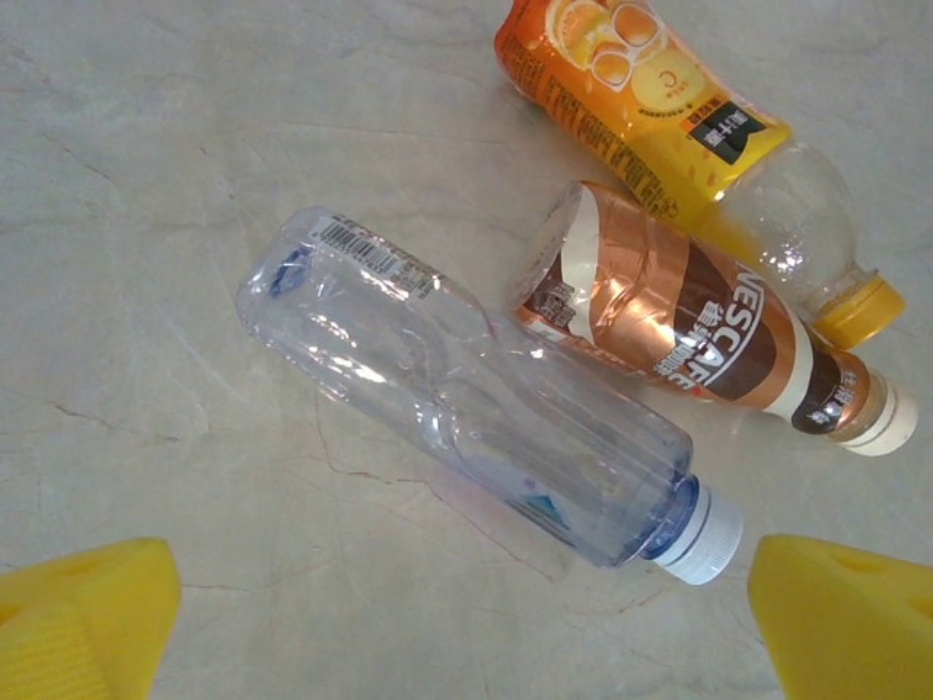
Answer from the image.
From the camera's view, which side of the brown-labelled coffee bottle at (715, 343), left or right, is nearer to the gripper? Answer in JSON.
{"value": "left"}
If a horizontal line sweeps down the photo from its top edge, which would it touch first, the white cap at (700, 538) or the brown-labelled coffee bottle at (715, 343)? Answer in JSON.
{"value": "the brown-labelled coffee bottle"}
Sliding the brown-labelled coffee bottle at (715, 343) straight sideways out of the frame, which way is the shorter trip, right or left? Answer in JSON.
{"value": "right"}
